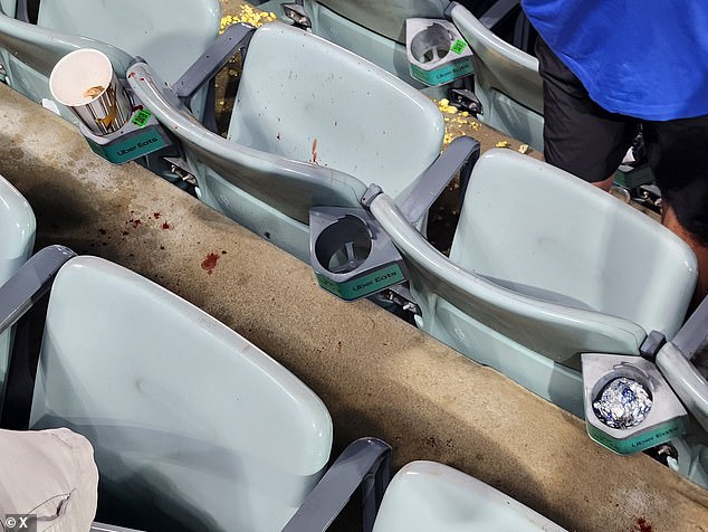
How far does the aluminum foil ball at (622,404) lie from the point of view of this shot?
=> I'd say 203 cm.
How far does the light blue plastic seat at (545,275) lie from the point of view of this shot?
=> I'd say 221 cm.
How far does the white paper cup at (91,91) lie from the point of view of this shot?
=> I'd say 244 cm.
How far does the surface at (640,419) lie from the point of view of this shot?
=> I'd say 202 cm.
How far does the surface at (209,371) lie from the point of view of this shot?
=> I'd say 196 cm.
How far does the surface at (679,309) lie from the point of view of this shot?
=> I'd say 209 cm.
